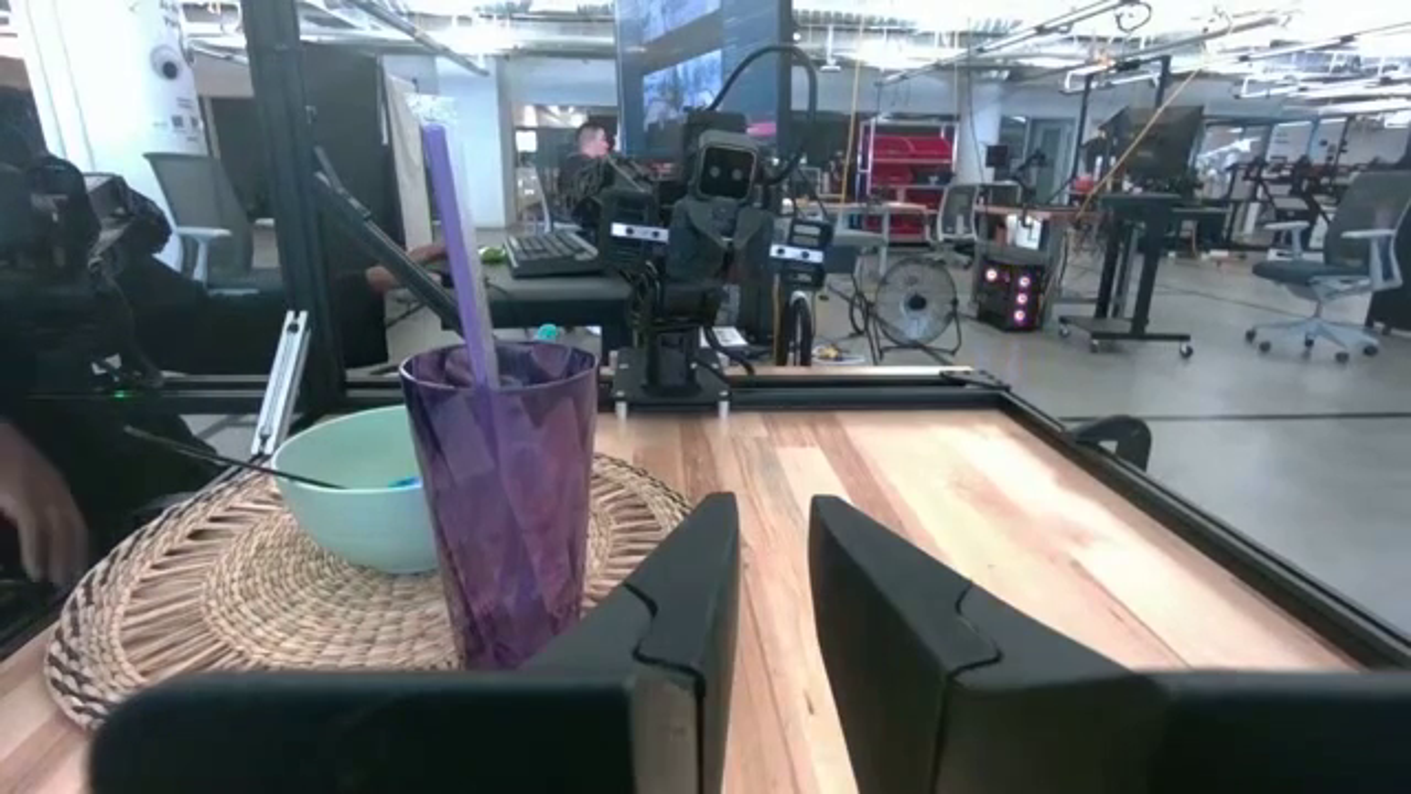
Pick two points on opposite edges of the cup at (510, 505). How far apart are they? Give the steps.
True span: about 7.3 cm
Edges: (428, 505), (587, 505)
Span in pixels = 587 - 428 = 159 px
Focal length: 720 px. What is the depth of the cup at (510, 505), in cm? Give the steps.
Depth = focal length * true span / span in pixels = 720 * 7.3 / 159 = 33.1 cm
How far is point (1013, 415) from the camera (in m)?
0.773
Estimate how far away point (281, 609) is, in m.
0.408
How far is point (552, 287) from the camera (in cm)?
115.7
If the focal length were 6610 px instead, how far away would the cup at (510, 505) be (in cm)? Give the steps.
Depth = focal length * true span / span in pixels = 6610 * 7.3 / 159 = 303.5 cm
